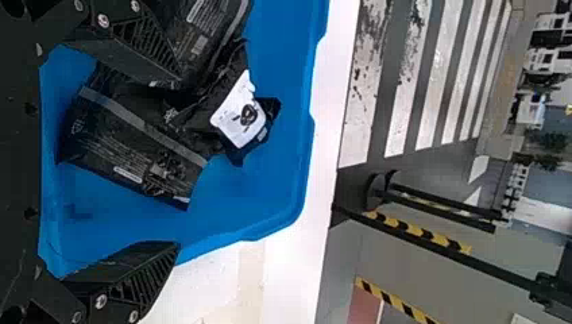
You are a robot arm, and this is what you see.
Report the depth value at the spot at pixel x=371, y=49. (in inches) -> Roughly 76.9in.
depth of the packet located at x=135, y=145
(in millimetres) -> That's 231mm.
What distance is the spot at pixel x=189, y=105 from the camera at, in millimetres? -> The camera is 234mm from the spot at pixel x=189, y=105.
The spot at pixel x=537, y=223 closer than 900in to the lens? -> yes
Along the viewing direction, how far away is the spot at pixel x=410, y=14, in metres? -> 2.253m or so.
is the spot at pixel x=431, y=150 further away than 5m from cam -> no
